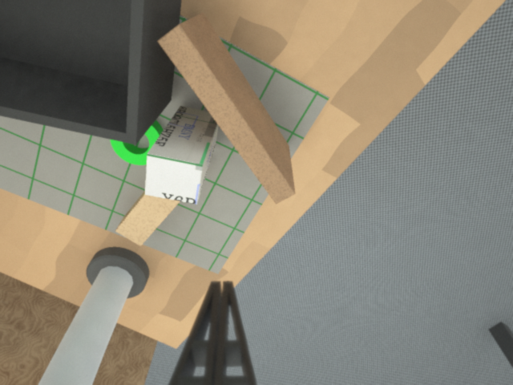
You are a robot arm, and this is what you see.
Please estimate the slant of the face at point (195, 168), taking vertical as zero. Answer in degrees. 89
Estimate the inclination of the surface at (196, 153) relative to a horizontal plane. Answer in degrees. 90
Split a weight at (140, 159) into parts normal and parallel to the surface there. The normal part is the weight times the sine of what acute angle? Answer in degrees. 90
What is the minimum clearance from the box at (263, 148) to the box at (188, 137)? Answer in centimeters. 2.7
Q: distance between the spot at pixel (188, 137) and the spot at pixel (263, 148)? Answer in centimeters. 8.0
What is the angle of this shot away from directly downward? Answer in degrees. 31
